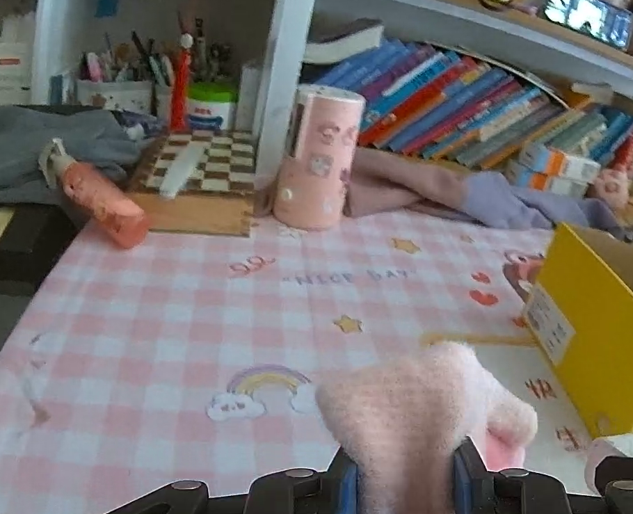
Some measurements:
What's the depth to the surface at <570, 199> (cm)? Digits only.
Answer:
81.2
What's the depth to the surface at <497, 403> (cm)? Digits only.
Answer:
13.5
What's the depth to the surface at <561, 373> (cm)? Digits only.
Answer:
43.2
What's the depth to the surface at <90, 9> (cm)? Digits only.
Answer:
86.2
What's the depth to the pink checked tablecloth at <165, 323> (cm)? Digits only.
Answer:
42.5
